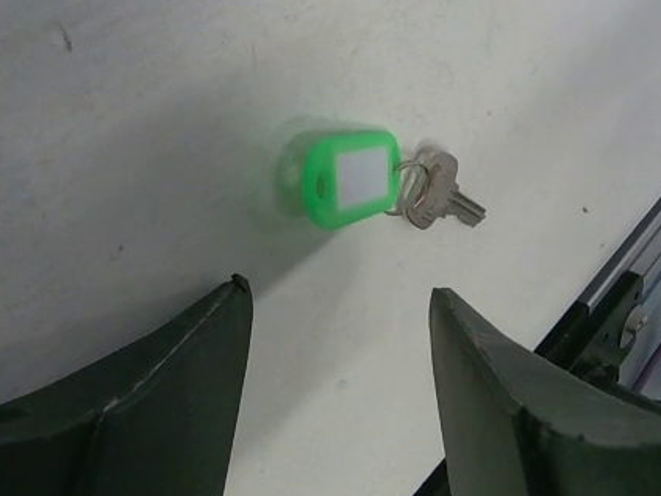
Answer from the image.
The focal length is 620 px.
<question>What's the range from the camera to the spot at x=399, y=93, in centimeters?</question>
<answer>Approximately 17.0 cm.</answer>
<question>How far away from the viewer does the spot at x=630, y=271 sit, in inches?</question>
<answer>14.4 in or so.</answer>
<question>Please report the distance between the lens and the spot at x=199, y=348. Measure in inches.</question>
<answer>About 4.3 in from the camera.</answer>
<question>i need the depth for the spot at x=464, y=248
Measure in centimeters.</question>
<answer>The camera is 22.3 cm from the spot at x=464, y=248.</answer>
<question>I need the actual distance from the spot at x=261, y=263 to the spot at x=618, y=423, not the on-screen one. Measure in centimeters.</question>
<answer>roughly 10.3 cm</answer>
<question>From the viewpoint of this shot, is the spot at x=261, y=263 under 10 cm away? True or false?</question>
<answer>False</answer>
